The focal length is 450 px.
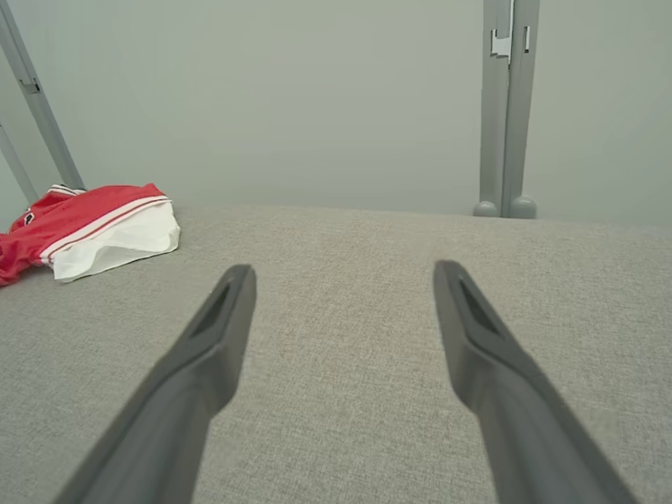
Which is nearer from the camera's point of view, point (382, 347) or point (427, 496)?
point (427, 496)

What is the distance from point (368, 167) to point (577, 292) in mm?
500

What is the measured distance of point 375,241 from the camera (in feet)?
1.37

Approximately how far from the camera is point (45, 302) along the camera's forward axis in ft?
1.31

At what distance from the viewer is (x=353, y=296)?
34.5 centimetres

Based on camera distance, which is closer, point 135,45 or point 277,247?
point 277,247

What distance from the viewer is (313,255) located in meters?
0.41

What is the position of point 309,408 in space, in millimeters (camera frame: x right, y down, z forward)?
(-15, 91, 261)

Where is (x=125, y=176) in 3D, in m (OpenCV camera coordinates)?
(-0.479, -0.170, 1.001)

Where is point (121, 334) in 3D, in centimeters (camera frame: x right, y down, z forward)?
(-16.6, 6.4, 34.3)

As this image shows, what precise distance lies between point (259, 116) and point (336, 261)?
1.630ft

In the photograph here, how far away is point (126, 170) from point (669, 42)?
3.278 feet

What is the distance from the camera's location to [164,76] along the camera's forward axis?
82.4 centimetres

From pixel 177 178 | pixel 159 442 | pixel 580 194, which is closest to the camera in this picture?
pixel 159 442

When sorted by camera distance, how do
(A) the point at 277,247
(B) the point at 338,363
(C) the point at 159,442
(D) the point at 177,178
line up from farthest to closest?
1. (D) the point at 177,178
2. (A) the point at 277,247
3. (B) the point at 338,363
4. (C) the point at 159,442

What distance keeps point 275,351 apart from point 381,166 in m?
0.52

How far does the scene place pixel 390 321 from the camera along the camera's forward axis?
31.3 cm

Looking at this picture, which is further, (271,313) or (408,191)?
(408,191)

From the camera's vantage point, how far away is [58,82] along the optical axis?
3.032ft

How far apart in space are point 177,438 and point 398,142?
707 millimetres

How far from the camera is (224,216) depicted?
0.52 meters

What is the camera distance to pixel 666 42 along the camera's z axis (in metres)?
0.55

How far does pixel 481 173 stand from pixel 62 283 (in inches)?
23.40
